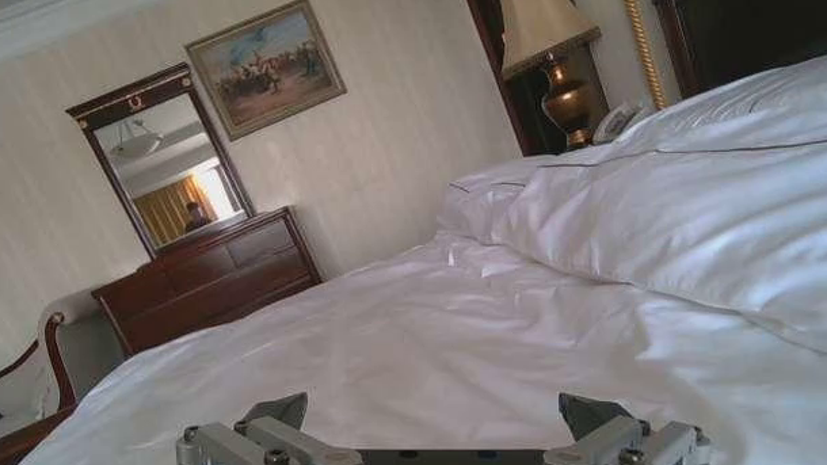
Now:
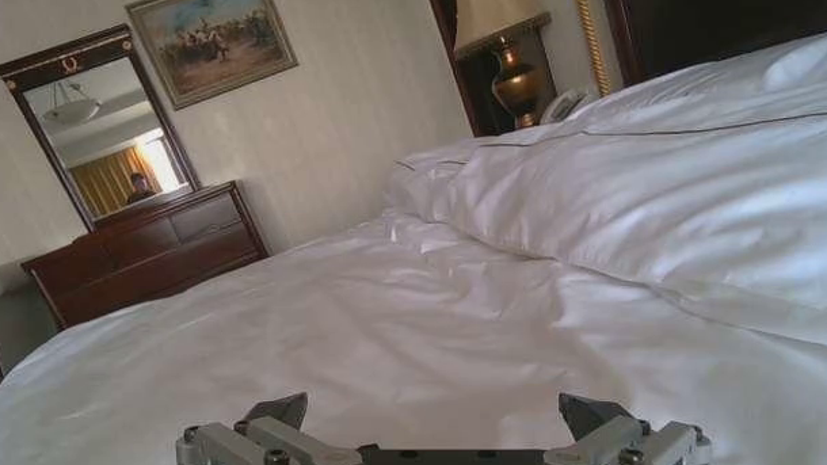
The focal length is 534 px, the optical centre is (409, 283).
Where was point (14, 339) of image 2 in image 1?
[86, 365]
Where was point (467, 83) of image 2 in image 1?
[514, 101]
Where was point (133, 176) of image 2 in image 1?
[190, 205]
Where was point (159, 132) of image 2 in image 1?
[214, 161]
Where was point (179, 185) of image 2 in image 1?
[234, 212]
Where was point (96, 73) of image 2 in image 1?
[159, 110]
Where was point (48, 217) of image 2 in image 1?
[114, 246]
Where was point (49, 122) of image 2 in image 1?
[115, 157]
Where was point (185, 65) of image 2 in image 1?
[239, 98]
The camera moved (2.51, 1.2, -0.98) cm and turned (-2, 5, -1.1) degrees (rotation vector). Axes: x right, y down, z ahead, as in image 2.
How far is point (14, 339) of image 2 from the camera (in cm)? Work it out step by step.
Match in image 1: (86, 365)
Lens distortion: small
Corrected for the turn = (86, 365) rotated by (2, -5, 1.1) degrees = (19, 343)
Parallax in x = 19 - 14 = 5 px, too small to triangulate
Depth by eye ~ 267.8 cm
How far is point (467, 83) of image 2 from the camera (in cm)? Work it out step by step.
Match in image 1: (514, 101)
Lens distortion: small
Corrected for the turn = (514, 101) rotated by (2, -5, 1.1) degrees = (471, 84)
Parallax in x = 471 - 467 = 4 px, too small to triangulate
Depth by eye ~ 343.4 cm
